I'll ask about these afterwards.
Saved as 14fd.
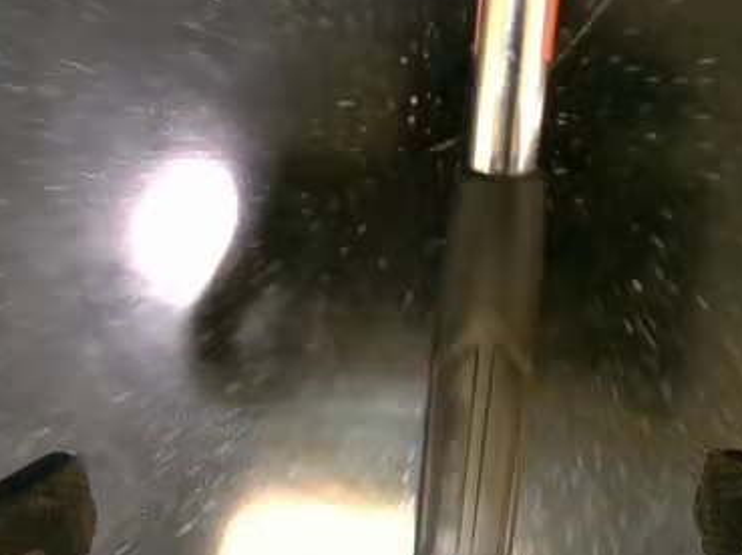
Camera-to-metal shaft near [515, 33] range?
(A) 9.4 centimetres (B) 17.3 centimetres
(A) 9.4 centimetres
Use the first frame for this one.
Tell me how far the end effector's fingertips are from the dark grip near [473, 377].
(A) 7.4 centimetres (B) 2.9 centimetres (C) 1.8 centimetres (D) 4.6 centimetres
(C) 1.8 centimetres
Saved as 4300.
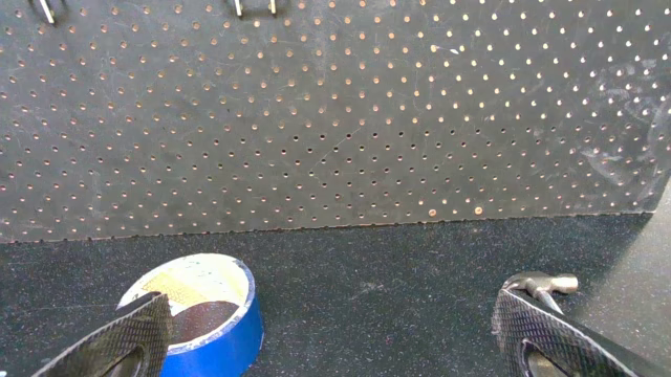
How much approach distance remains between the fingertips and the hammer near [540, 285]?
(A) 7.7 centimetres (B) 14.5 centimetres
(B) 14.5 centimetres
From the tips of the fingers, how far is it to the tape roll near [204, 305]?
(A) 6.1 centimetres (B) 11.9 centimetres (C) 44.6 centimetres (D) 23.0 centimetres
(D) 23.0 centimetres
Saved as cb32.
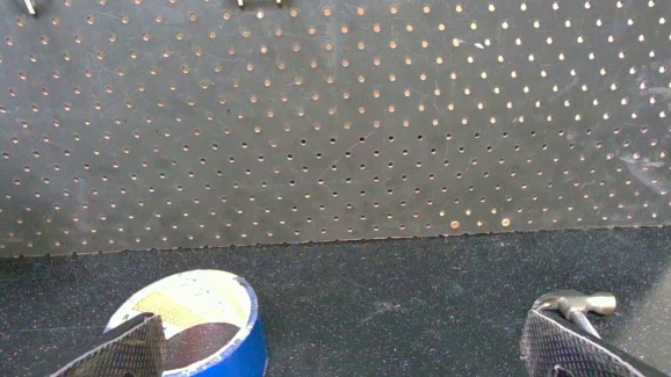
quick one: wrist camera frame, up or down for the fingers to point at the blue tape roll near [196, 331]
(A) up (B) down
(B) down
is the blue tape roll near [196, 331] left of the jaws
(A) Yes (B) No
(A) Yes
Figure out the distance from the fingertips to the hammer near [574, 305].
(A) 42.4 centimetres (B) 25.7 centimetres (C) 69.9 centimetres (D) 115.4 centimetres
(B) 25.7 centimetres
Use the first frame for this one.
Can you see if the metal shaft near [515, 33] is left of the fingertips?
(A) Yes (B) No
(B) No
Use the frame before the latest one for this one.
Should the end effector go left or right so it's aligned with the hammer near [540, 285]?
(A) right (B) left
(A) right
